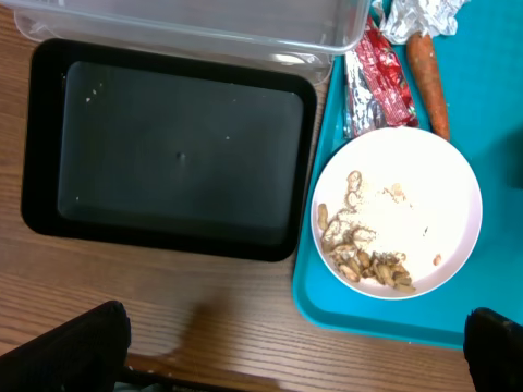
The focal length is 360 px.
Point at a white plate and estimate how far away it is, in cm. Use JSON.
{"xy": [439, 207], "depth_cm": 39.4}
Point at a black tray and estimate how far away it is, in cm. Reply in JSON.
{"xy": [179, 147], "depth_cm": 37.7}
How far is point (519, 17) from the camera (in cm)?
38.6
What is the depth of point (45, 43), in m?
0.337
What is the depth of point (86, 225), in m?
0.380
